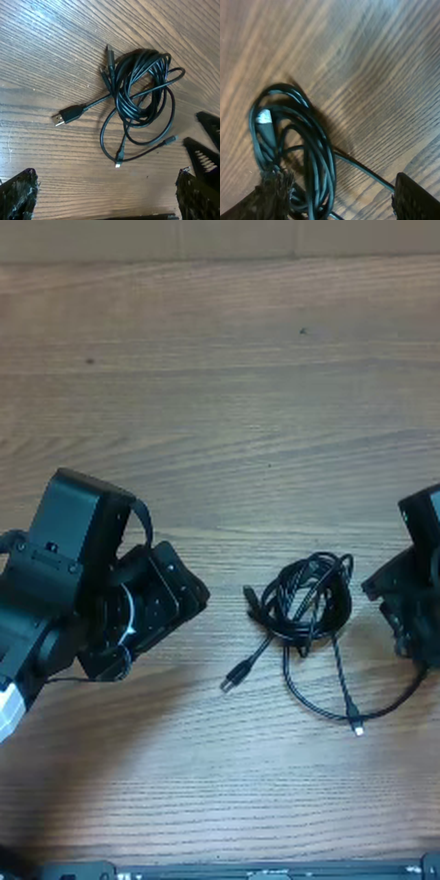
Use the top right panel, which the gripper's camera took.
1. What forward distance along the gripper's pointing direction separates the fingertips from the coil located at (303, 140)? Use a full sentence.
The remaining forward travel before the fingers are even with the coil located at (303, 140) is 7.1 centimetres.
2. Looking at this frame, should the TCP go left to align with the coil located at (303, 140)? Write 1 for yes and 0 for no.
1
